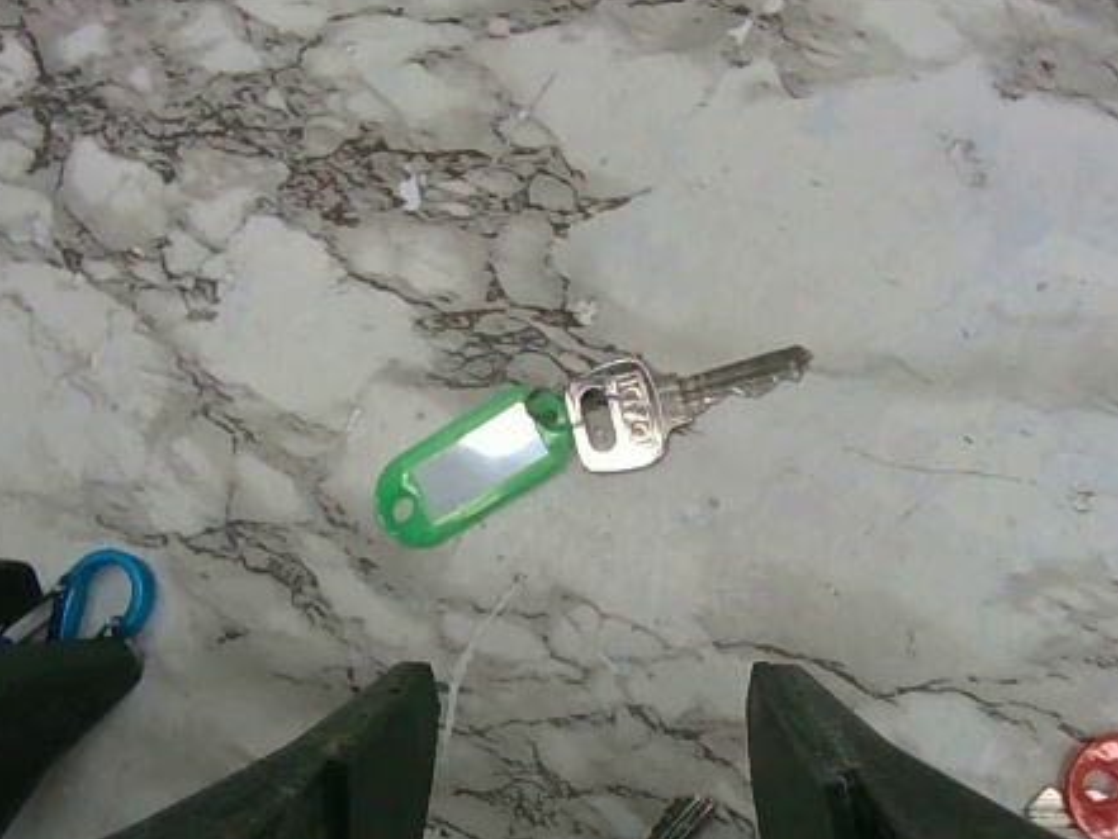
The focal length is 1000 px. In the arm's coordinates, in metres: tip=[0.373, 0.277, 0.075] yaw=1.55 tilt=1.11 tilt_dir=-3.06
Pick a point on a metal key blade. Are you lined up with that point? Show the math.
Metal key blade: pixel (690, 814)
Where the gripper would land, going straight down: (658, 710)
Error right in the image ≈ 0.006 m
Error up in the image ≈ -0.021 m
Image right, in the arm's axes = (cos(yaw), sin(yaw)) = (cos(1.55), sin(1.55)) = (0.021, 1.000)
Image up, in the arm's axes = (-sin(yaw), cos(yaw)) = (-1.000, 0.021)
Move = error right · image right + error up · image up = 0.006 · (0.021, 1.000) + (-0.021) · (-1.000, 0.021) = (0.021, 0.006) m
New position = tip + move = (0.373, 0.277) + (0.021, 0.006) = (0.394, 0.283) m
Distance to move = √(0.021² + 0.006²) = 0.022 m
Lined up (within 0.02 m)? 0.022 ≥ 0.02, so no
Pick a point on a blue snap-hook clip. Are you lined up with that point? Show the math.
Blue snap-hook clip: pixel (77, 581)
Where the gripper would land, going straight down: (658, 710)
Error right in the image ≈ -0.140 m
Error up in the image ≈ 0.033 m
Image right, in the arm's axes = (cos(yaw), sin(yaw)) = (cos(1.55), sin(1.55)) = (0.021, 1.000)
Image up, in the arm's axes = (-sin(yaw), cos(yaw)) = (-1.000, 0.021)
Move = error right · image right + error up · image up = -0.140 · (0.021, 1.000) + 0.033 · (-1.000, 0.021) = (-0.036, -0.139) m
New position = tip + move = (0.373, 0.277) + (-0.036, -0.139) = (0.337, 0.138) m
Distance to move = √((-0.036)² + (-0.139)²) = 0.144 m
Lined up (within 0.02 m)? 0.144 ≥ 0.02, so no
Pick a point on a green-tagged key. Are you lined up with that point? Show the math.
Green-tagged key: pixel (505, 447)
Where the gripper would land, going straight down: (658, 710)
Error right in the image ≈ -0.032 m
Error up in the image ≈ 0.057 m
Image right, in the arm's axes = (cos(yaw), sin(yaw)) = (cos(1.55), sin(1.55)) = (0.021, 1.000)
Image up, in the arm's axes = (-sin(yaw), cos(yaw)) = (-1.000, 0.021)
Move = error right · image right + error up · image up = -0.032 · (0.021, 1.000) + 0.057 · (-1.000, 0.021) = (-0.058, -0.031) m
New position = tip + move = (0.373, 0.277) + (-0.058, -0.031) = (0.315, 0.246) m
Distance to move = √((-0.058)² + (-0.031)²) = 0.066 m
Lined up (within 0.02 m)? 0.066 ≥ 0.02, so no
